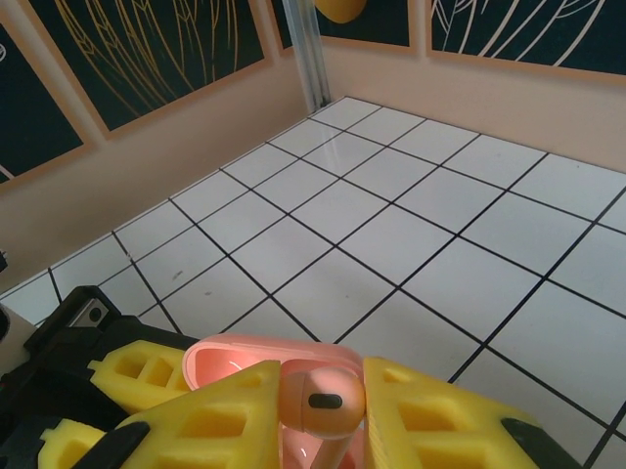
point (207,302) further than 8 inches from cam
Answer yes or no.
Yes.
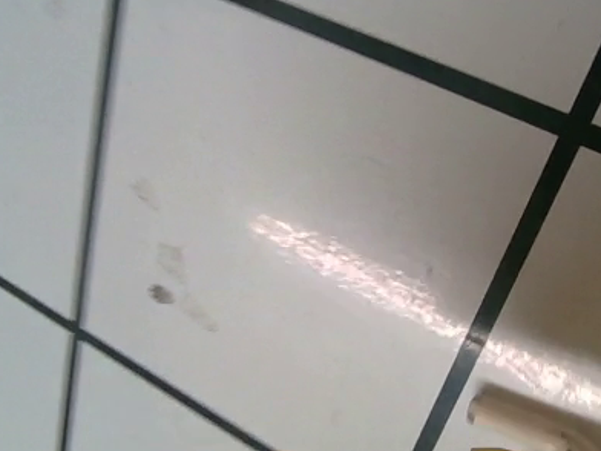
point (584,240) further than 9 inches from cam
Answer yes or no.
No.
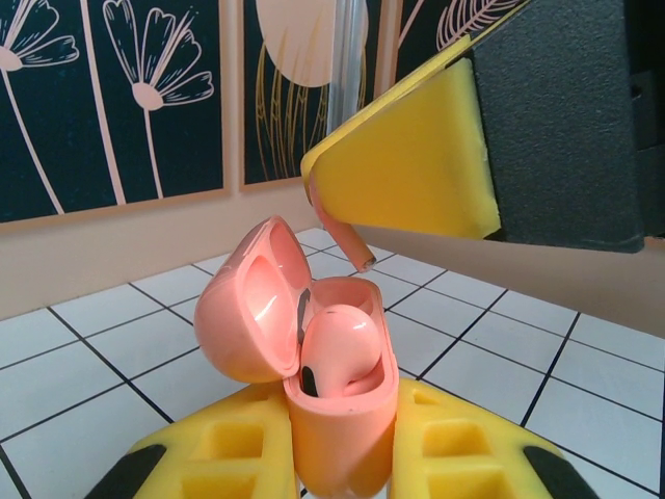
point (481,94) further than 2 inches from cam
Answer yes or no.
Yes.
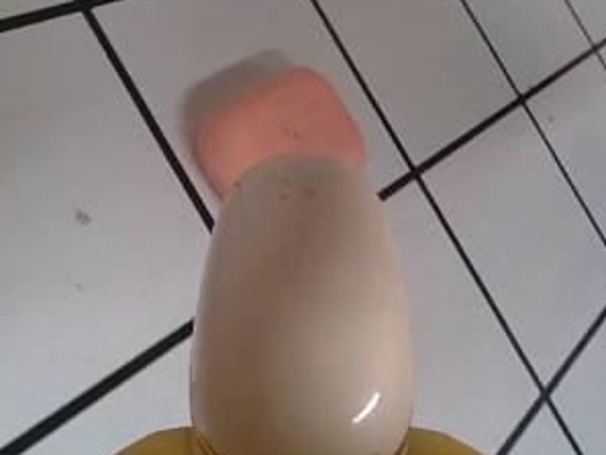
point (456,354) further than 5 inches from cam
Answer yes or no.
Yes.
